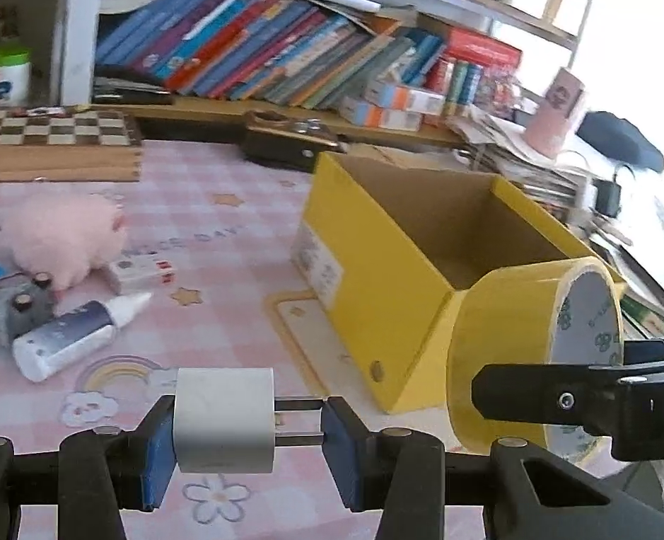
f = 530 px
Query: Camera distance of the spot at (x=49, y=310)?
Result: 33.7 centimetres.
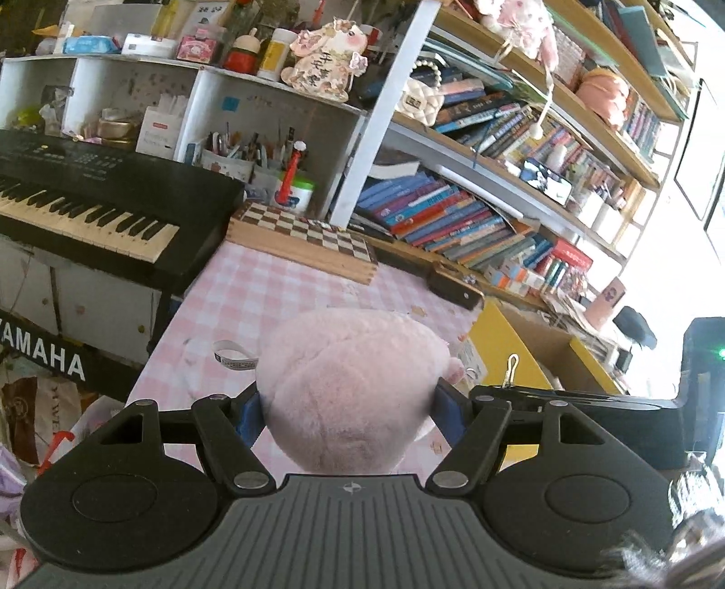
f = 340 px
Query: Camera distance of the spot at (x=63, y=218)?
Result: 40.1 centimetres.
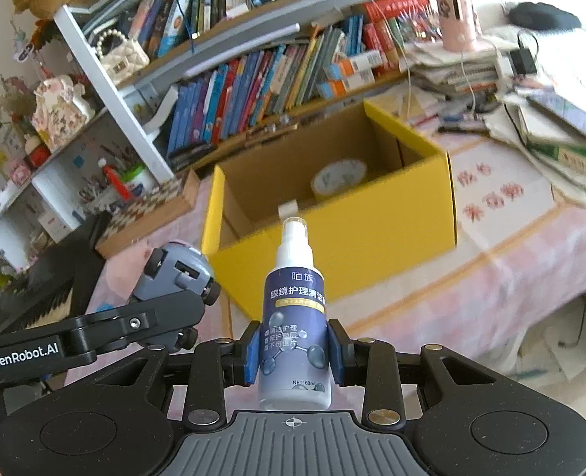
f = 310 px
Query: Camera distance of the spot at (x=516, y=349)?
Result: 63.0 centimetres.
